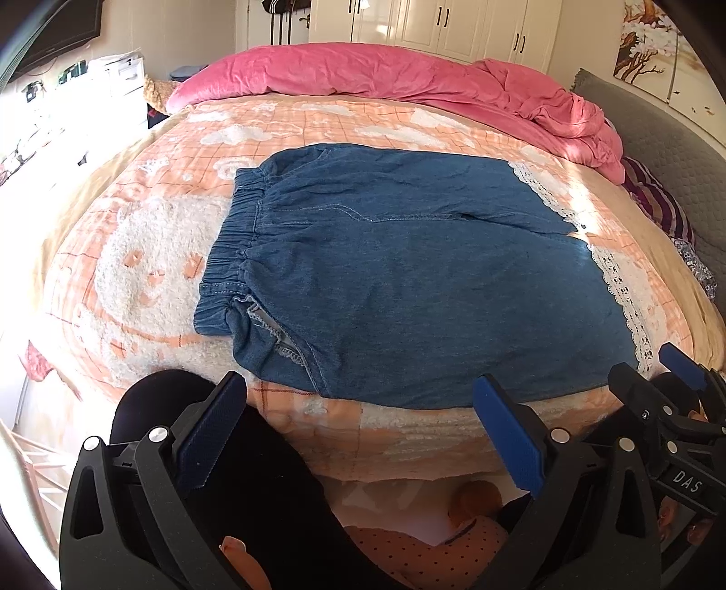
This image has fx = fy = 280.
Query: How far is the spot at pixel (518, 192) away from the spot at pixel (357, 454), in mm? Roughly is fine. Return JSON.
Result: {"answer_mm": 437}
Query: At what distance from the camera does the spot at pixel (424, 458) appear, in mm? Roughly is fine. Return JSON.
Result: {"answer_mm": 261}
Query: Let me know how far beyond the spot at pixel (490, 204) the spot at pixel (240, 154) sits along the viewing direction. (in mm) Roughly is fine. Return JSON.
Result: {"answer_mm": 69}
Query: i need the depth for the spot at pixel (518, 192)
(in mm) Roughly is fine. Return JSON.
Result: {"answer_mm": 376}
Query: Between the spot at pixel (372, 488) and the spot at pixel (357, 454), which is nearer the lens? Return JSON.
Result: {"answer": "spot at pixel (357, 454)"}
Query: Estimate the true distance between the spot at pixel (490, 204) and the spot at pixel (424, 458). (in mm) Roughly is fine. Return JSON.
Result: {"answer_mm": 300}
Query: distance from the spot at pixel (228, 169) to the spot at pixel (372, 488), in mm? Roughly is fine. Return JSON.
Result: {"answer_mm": 658}
